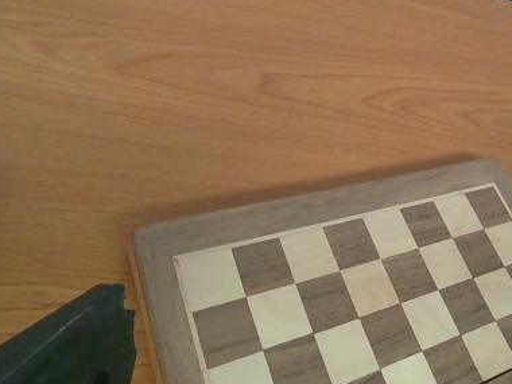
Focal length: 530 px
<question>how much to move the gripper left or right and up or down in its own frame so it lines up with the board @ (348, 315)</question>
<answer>right 11 millimeters; down 157 millimeters</answer>
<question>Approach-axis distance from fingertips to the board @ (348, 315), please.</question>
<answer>162 millimeters</answer>
